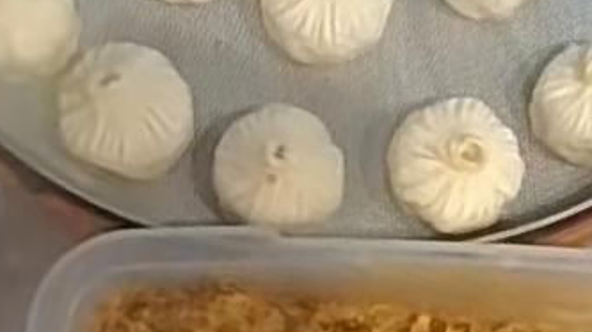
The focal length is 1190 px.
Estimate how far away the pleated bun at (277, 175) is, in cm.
55.9
